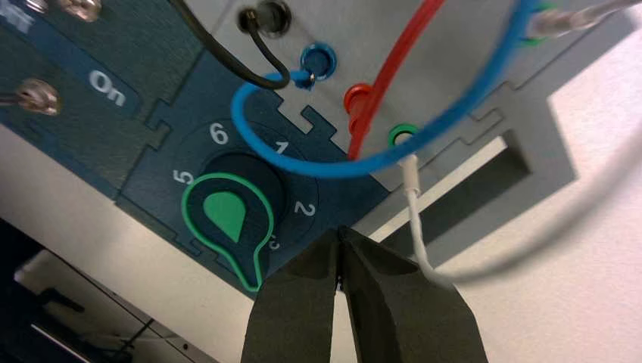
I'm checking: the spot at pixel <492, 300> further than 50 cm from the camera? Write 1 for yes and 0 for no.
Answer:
0
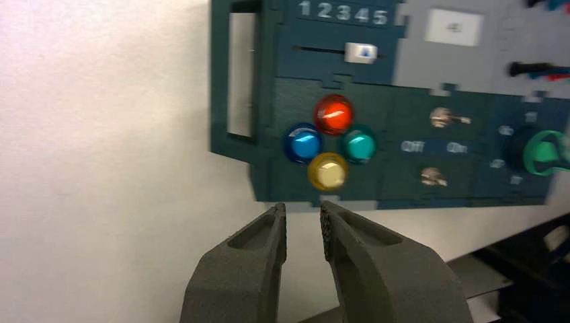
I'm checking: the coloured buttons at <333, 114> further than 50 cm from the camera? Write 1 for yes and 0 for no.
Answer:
0
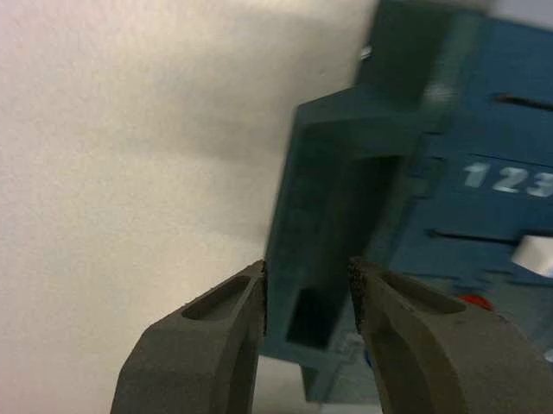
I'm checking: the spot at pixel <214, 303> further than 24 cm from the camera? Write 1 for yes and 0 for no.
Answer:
0
